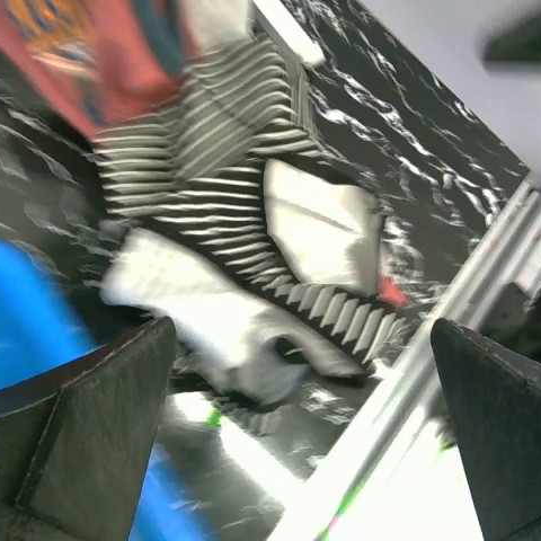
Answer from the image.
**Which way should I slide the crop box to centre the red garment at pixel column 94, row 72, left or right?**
Left.

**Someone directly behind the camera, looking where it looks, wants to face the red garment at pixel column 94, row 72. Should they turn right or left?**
Left.

